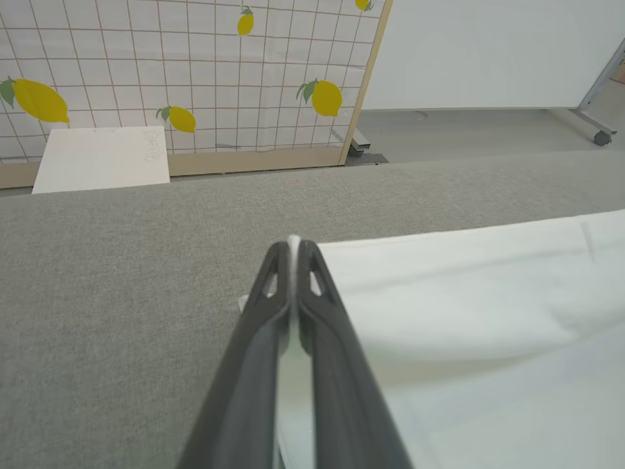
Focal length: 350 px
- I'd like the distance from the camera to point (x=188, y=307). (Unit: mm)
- 212 mm
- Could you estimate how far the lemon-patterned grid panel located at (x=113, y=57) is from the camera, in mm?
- 592 mm
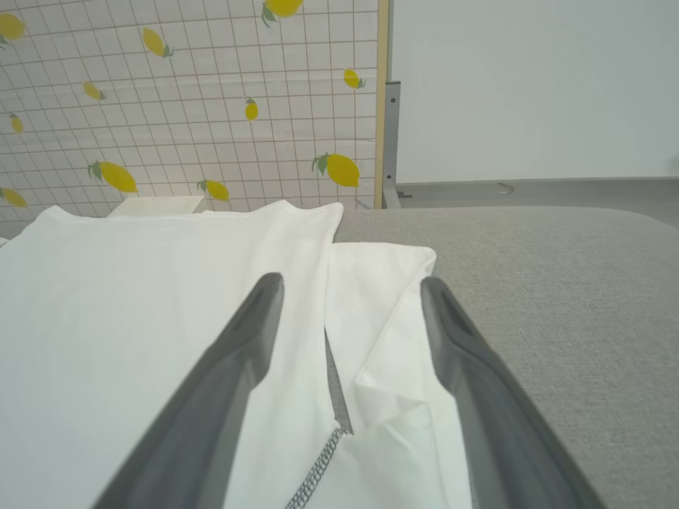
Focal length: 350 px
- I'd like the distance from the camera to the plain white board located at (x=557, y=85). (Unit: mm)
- 904 mm
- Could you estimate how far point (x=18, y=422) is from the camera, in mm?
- 197 mm
